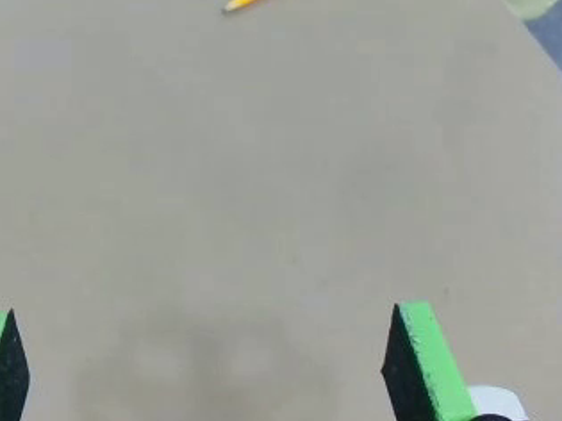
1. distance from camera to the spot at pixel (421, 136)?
I'd say 48 cm.
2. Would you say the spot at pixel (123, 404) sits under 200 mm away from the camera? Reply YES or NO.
NO
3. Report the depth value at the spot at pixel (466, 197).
Its depth is about 47 cm.
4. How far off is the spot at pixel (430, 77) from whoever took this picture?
Around 50 cm.
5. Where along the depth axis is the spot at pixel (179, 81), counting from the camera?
The depth is 47 cm.
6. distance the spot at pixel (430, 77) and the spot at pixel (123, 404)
I'd say 33 cm.
